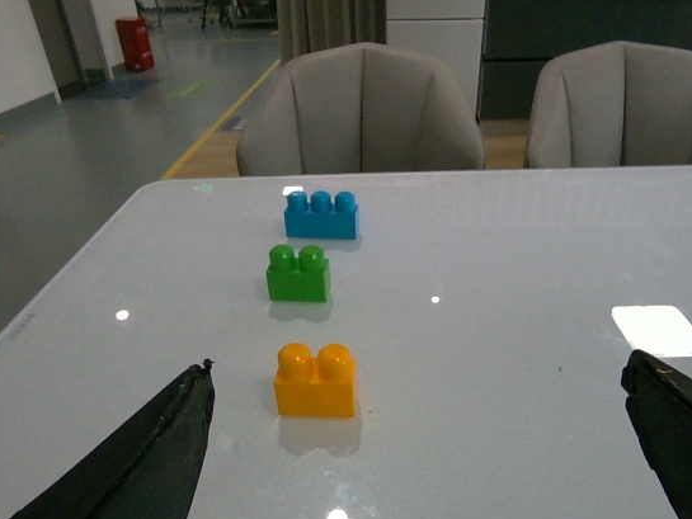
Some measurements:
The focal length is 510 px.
Prompt: Which one's further back, pixel [626, 131] or the yellow block located at [315, 380]? Use a full sentence.
Response: Comparing how far pixel [626, 131] and the yellow block located at [315, 380] are from the camera, the farther is pixel [626, 131].

Prompt: Which one's further back, pixel [292, 166] or pixel [380, 357]? Use a full sentence.
Response: Comparing how far pixel [292, 166] and pixel [380, 357] are from the camera, the farther is pixel [292, 166].

Prompt: Which one's further back, pixel [424, 338] or pixel [593, 275]? Use a full sentence.
Response: Comparing how far pixel [424, 338] and pixel [593, 275] are from the camera, the farther is pixel [593, 275].

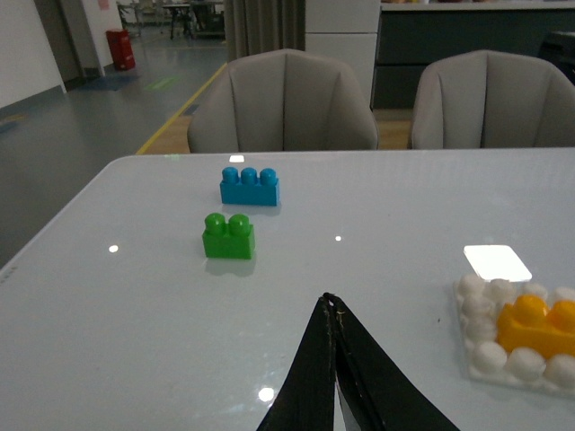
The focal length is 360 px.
Prompt: Which one's further back, the block located at [538, 326] or pixel [30, 292]? Use a full sentence.
Response: Comparing how far the block located at [538, 326] and pixel [30, 292] are from the camera, the farther is pixel [30, 292].

Prompt: Which one's further back, pixel [210, 310] or pixel [322, 302]? Use a full sentence.
Response: Comparing how far pixel [210, 310] and pixel [322, 302] are from the camera, the farther is pixel [210, 310].

Prompt: Which one's further back, pixel [311, 321] or pixel [141, 229]? Use a full sentence.
Response: Comparing how far pixel [311, 321] and pixel [141, 229] are from the camera, the farther is pixel [141, 229].

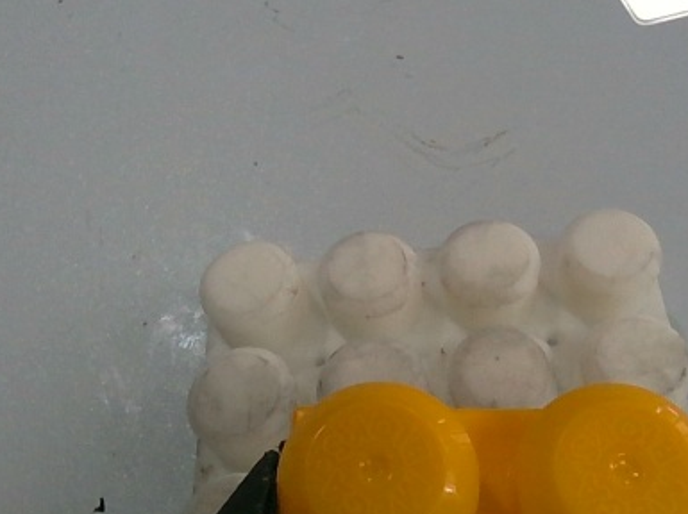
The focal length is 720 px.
Prompt: Which one's further back, pixel [331, 213] or the yellow block located at [497, 486]? Use a full sentence.
Response: Comparing how far pixel [331, 213] and the yellow block located at [497, 486] are from the camera, the farther is pixel [331, 213].

Prompt: Which one's further back, pixel [485, 357] or pixel [109, 174]? Use a full sentence.
Response: Comparing how far pixel [485, 357] and pixel [109, 174] are from the camera, the farther is pixel [109, 174].

Prompt: Which one's further back, pixel [429, 513] or pixel [419, 141]? Use a full sentence.
Response: Comparing how far pixel [429, 513] and pixel [419, 141] are from the camera, the farther is pixel [419, 141].

